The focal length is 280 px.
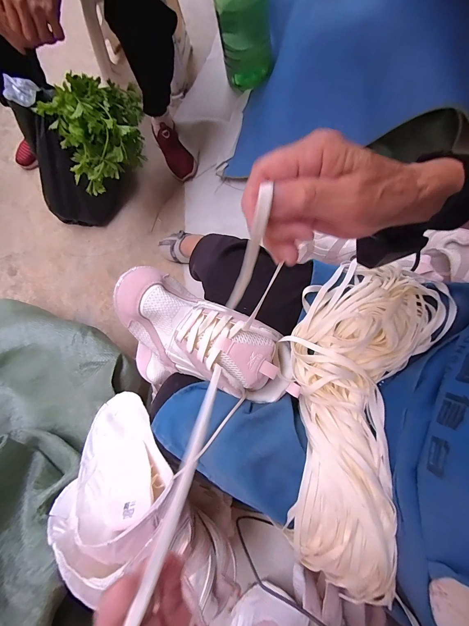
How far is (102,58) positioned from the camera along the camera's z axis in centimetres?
92.4

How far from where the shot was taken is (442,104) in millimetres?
1015

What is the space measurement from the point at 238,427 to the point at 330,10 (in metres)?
1.18

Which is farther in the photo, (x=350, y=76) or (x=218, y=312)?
(x=350, y=76)

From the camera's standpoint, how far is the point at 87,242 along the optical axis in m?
0.86

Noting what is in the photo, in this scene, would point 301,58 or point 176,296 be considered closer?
point 176,296

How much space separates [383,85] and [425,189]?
116.9cm

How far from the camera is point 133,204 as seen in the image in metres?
0.91

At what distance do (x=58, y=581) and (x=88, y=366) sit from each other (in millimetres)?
325

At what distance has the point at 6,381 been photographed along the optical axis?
61.4cm

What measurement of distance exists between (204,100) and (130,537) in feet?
4.19

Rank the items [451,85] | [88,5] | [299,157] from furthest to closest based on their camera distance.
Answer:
[451,85], [88,5], [299,157]

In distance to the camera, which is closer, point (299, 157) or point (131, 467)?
point (299, 157)

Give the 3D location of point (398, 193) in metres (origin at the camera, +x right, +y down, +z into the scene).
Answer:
(0.101, -0.074, 0.175)

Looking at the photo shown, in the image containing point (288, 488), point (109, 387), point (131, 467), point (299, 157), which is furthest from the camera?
point (109, 387)

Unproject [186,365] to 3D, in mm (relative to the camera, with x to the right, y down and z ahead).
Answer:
(-60, 66, 356)

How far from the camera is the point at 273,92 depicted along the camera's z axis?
103.0cm

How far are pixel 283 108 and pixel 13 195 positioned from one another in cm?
100.4

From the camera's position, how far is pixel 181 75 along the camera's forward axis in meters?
1.00

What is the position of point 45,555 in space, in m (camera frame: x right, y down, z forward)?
(-0.306, 0.393, 0.460)

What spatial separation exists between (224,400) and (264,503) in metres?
0.13

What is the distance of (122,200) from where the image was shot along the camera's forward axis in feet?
2.98

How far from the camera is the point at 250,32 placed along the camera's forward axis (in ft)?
2.88
